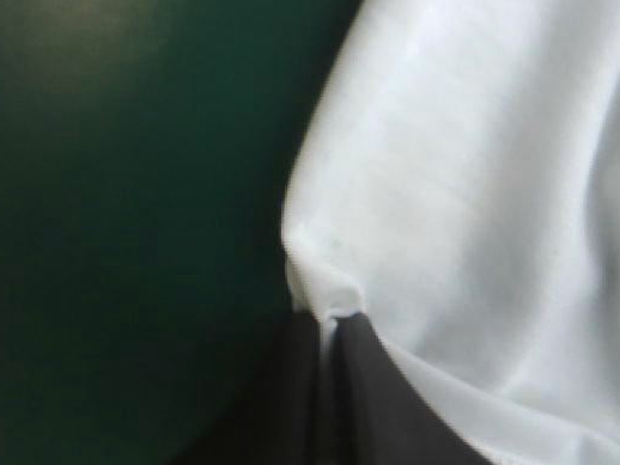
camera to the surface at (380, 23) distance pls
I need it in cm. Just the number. 8.9
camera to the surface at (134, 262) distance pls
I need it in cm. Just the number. 10.6
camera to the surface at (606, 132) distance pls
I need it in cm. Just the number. 10.5
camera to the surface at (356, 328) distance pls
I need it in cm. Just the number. 10.7
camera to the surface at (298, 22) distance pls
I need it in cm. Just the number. 8.8
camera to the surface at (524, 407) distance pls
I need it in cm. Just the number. 12.4
